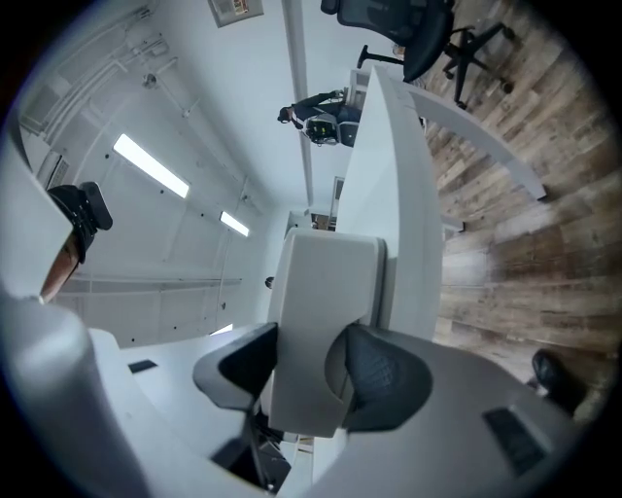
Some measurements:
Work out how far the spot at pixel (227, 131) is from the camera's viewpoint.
~2.009m.
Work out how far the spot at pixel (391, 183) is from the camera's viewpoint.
~0.123m.
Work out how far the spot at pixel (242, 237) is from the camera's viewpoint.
~4.218m.
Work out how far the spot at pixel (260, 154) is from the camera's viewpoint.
~2.609m.
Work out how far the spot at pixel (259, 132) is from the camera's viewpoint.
~2.093m.
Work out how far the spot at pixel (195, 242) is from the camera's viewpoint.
~2.583m.
